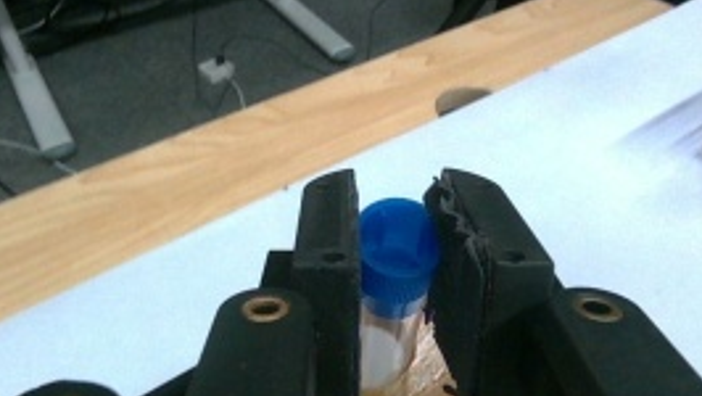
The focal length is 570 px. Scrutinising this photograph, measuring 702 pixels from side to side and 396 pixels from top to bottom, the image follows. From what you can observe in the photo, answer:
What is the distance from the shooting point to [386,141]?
354 mm

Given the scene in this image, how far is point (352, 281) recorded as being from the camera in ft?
0.253

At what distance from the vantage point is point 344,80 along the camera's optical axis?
400mm

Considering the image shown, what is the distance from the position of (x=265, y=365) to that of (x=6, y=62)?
163.4cm

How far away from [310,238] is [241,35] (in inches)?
63.38

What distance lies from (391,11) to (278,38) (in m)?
0.363

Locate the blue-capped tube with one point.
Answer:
[397,281]

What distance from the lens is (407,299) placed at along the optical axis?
3.73 inches

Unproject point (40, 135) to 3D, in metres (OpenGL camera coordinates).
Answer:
(-0.680, 0.136, -1.236)

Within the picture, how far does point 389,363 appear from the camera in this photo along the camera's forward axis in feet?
0.341

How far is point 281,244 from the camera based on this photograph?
26.6 centimetres

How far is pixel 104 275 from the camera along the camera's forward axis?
25.0 centimetres

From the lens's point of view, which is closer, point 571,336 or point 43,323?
point 571,336

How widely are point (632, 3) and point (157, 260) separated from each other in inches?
17.78

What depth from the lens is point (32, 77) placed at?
1.379 m

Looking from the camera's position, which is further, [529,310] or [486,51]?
[486,51]

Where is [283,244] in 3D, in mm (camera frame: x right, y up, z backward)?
(-31, -21, -266)

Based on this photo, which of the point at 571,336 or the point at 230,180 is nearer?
the point at 571,336
